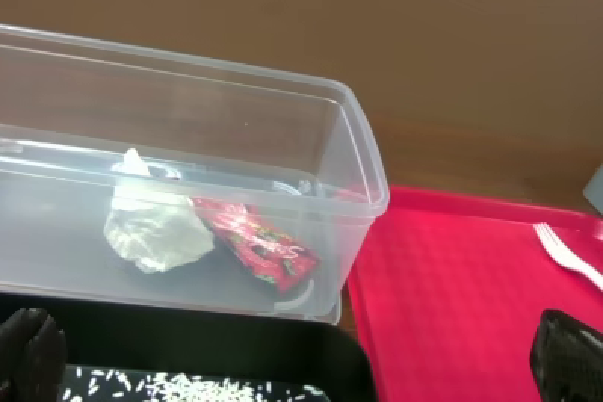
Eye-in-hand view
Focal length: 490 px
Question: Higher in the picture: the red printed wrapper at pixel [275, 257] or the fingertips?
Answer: The red printed wrapper at pixel [275, 257]

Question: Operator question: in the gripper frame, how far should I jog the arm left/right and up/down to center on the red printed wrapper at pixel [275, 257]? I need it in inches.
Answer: Left: 0.5 inches, then down: 3.9 inches

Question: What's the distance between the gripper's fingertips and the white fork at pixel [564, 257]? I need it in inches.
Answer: About 16.1 inches

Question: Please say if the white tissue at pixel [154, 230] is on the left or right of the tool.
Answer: Left

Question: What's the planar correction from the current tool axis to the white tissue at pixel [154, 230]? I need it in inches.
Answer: Left: 3.1 inches, then down: 3.1 inches

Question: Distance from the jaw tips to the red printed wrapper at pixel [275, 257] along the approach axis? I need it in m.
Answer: About 0.157 meters

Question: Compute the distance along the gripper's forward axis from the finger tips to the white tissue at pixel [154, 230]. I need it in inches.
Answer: About 6.0 inches

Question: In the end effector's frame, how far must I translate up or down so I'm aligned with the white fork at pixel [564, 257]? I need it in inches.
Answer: Down: 7.5 inches

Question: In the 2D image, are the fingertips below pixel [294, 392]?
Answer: No

